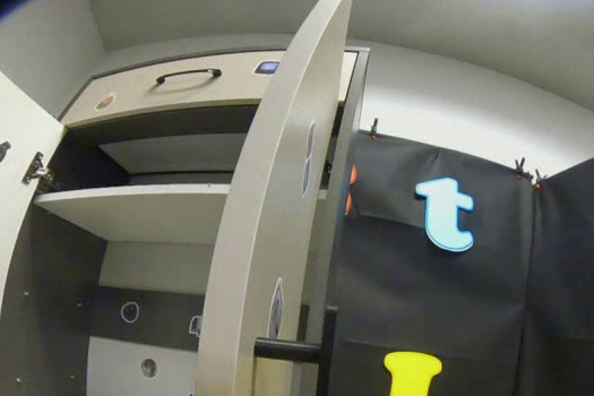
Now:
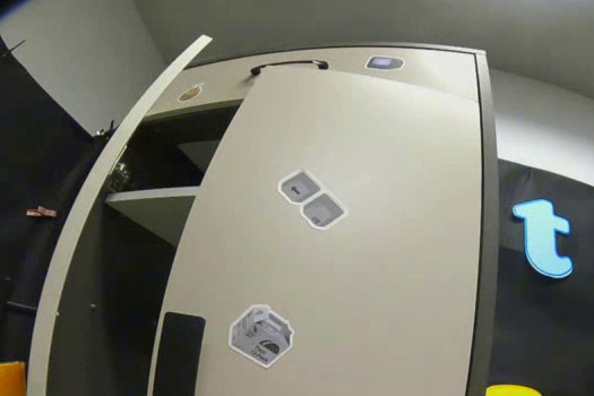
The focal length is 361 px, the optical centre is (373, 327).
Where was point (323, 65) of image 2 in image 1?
[216, 72]
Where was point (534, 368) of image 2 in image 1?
[434, 336]
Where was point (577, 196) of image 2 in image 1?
[486, 174]
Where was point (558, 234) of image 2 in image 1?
[461, 211]
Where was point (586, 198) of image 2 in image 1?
[495, 176]
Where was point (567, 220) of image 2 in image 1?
[471, 197]
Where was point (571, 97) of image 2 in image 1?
[498, 79]
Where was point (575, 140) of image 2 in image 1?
[494, 120]
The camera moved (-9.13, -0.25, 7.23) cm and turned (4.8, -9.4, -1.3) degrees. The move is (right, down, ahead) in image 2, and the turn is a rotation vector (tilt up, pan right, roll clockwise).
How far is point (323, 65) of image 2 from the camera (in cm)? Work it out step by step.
In image 1: (216, 72)
Lens distortion: too large to triangulate
Depth by eye ≈ 36.1 cm
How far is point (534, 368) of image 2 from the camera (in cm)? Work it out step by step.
In image 1: (434, 336)
Lens distortion: too large to triangulate
Depth by eye ≈ 83.5 cm
